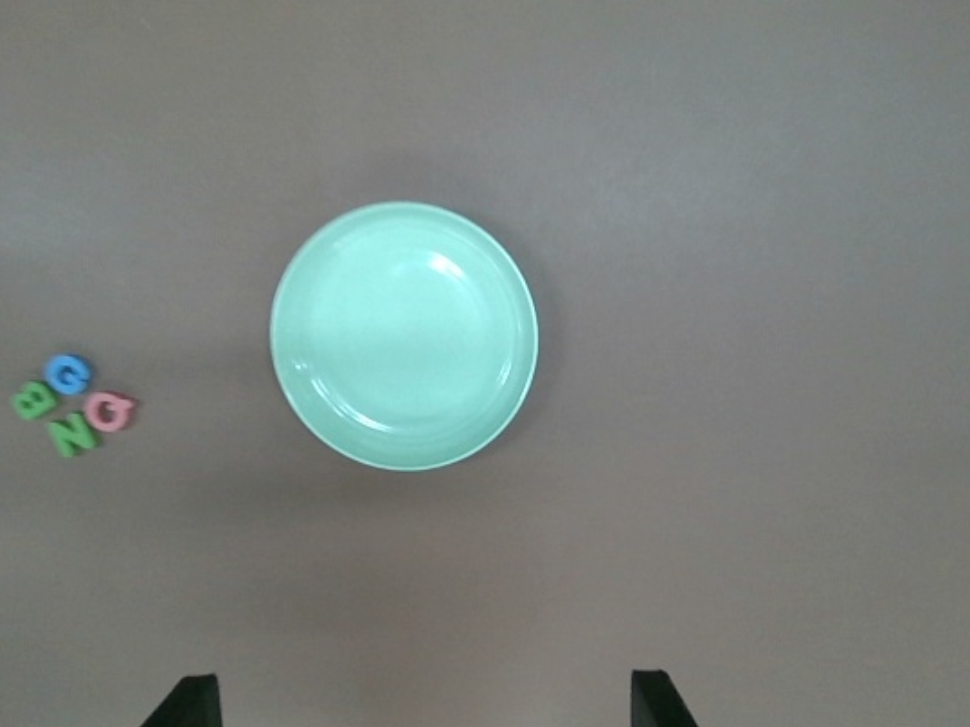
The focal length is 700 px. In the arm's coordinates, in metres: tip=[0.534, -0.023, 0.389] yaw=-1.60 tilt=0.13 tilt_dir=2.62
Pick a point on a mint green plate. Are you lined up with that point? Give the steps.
Mint green plate: pixel (405, 339)
Going straight down, the gripper lands at: (483, 393)
Offset right in the image ≈ -0.059 m
Offset up in the image ≈ 0.041 m
Image right, in the arm's axes = (cos(yaw), sin(yaw)) = (cos(-1.60), sin(-1.60)) = (-0.029, -1.000)
Image up, in the arm's axes = (-sin(yaw), cos(yaw)) = (1.000, -0.029)
Move = offset right × image right + offset up × image up = -0.059 × (-0.029, -1.000) + 0.041 × (1.000, -0.029) = (0.043, 0.058) m
Target = tip + move = (0.534, -0.023) + (0.043, 0.058) = (0.577, 0.035) m
Distance to move = √(0.043² + 0.058²) = 0.072 m
Lined up (within 0.02 m)? 0.072 ≥ 0.02, so no
